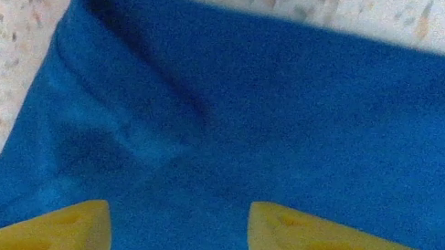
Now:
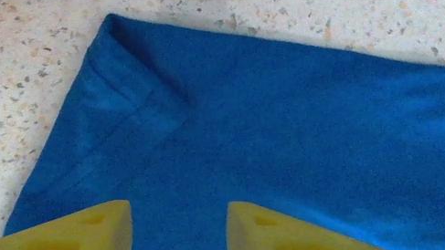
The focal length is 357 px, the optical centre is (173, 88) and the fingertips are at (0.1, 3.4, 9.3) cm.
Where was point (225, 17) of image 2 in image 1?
out of view
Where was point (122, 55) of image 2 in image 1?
[105, 39]
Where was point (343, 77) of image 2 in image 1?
[433, 95]
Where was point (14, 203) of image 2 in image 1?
out of view
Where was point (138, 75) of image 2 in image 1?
[124, 70]
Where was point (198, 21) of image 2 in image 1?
out of view
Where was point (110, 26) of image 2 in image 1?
out of view
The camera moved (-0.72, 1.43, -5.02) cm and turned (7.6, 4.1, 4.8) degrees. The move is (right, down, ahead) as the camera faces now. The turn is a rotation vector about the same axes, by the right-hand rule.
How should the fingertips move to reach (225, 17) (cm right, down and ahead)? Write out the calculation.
Same point in image 1: out of view, so can't triangulate
Depth by eye ≈ 15.0 cm
Right of the camera = (x - centre x) * depth / focal length = (225 - 173) * 15.0 / 357 = 2.2 cm
Down from the camera = (y - centre y) * depth / focal length = (17 - 88) * 15.0 / 357 = -3.0 cm
From the fingertips = (right, down, depth) - fingertips = (2.2, -3.0, 15.0) - (0.1, 3.4, 9.3) = (2.1, -6.4, 5.7) cm
Is that point where the fingertips would close? no
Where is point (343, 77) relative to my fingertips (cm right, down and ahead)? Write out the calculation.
Same point in image 1: (433, 95)
Lens distortion: small
Corrected for the turn = (433, 95) rotated by (-7.6, -4.1, -4.8) degrees = (399, 121)
Disparity in x = 399 - 343 = 56 px
Pixels from centre = 399 - 173 = 226 px
Depth = (focal length * move right - pixels from centre * move ahead) / disparity = (357 * (-0.72) - 226 * (-5.02)) / 56 = (-257.04 - (-1134.52)) / 56 = 877.48 / 56 = 15.7 cm
Right of the camera = (x - centre x) * depth / focal length = (343 - 173) * 15.7 / 357 = 7.5 cm
Down from the camera = (y - centre y) * depth / focal length = (77 - 88) * 15.7 / 357 = -0.5 cm
From the fingertips = (right, down, depth) - fingertips = (7.5, -0.5, 15.7) - (0.1, 3.4, 9.3) = (7.4, -3.9, 6.4) cm
Is that point where the fingertips would close? no
